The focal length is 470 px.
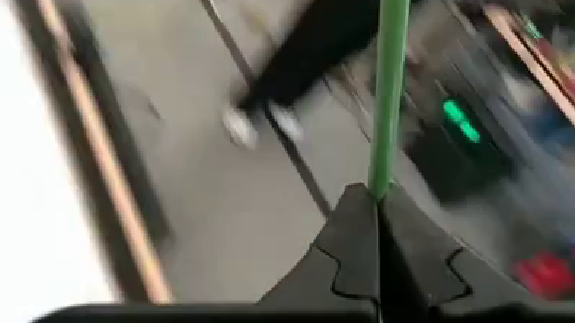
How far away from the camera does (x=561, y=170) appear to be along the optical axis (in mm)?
2480

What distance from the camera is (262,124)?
7.199 ft

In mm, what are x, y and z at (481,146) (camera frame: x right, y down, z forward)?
(1060, -82, 2496)

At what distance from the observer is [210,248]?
1.673 m

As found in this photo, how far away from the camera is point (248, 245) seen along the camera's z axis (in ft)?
5.796

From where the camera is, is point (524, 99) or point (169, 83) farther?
point (524, 99)

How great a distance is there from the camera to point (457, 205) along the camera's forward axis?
8.993 feet

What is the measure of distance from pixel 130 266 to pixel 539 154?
2.509 meters

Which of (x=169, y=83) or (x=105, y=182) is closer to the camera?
(x=105, y=182)

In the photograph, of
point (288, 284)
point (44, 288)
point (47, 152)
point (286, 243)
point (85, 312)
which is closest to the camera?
point (85, 312)

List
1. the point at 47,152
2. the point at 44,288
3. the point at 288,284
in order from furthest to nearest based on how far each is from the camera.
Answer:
the point at 47,152 → the point at 44,288 → the point at 288,284

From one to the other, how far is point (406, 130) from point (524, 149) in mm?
691

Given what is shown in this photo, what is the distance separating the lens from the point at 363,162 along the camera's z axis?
245.7cm

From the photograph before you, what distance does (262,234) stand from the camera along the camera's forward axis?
6.011 feet

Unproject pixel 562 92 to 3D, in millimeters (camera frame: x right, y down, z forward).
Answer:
(1482, -369, 2394)

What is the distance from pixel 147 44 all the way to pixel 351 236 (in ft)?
7.044

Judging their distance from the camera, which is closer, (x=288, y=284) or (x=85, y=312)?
(x=85, y=312)

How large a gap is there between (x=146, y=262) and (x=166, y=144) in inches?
52.66

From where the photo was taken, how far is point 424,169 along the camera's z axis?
2691mm

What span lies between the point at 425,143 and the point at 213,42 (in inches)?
51.31

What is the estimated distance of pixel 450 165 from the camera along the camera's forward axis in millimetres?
2592

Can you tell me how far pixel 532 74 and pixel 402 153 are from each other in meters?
0.850

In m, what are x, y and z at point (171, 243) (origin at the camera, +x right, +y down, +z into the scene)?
(-0.373, 0.265, 1.596)
